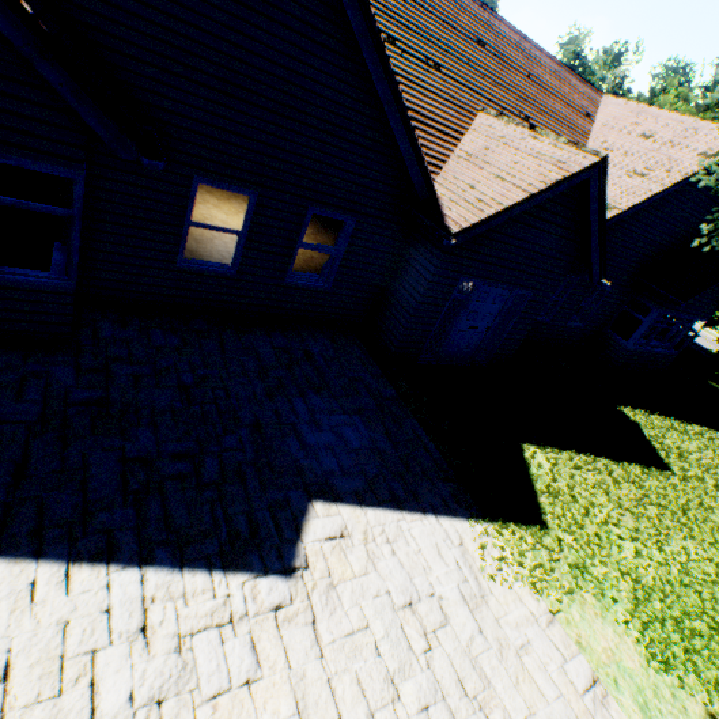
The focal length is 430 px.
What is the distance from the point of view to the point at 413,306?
9.10 metres

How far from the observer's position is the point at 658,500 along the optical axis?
29.9 feet

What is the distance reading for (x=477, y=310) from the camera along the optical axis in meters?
10.1

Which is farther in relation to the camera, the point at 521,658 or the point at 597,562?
the point at 597,562

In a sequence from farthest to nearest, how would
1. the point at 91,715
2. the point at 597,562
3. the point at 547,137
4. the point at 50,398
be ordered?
1. the point at 547,137
2. the point at 597,562
3. the point at 50,398
4. the point at 91,715

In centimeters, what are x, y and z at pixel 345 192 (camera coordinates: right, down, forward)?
(-24, -314, 804)

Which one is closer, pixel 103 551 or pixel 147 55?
pixel 103 551

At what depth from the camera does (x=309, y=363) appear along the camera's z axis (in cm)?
846

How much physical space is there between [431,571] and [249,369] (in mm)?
4302

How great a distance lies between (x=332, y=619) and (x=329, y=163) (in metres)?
6.84

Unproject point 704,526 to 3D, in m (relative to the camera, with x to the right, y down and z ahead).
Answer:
(7.16, 3.44, 8.92)

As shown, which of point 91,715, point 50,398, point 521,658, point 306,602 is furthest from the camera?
point 50,398

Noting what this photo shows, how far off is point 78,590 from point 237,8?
7.06 meters

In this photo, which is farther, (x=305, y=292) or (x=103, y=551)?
(x=305, y=292)

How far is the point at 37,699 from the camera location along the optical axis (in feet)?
11.4

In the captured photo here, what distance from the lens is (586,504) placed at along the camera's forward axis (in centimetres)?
811

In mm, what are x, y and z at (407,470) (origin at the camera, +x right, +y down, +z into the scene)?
(775, 1775, 7036)

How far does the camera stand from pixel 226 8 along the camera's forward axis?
5681mm

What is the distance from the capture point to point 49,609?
12.9 ft

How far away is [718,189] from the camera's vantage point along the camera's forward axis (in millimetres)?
9449

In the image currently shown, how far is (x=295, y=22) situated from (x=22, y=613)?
756 cm

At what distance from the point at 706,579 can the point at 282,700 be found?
764cm

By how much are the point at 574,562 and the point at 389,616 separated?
3.49 m
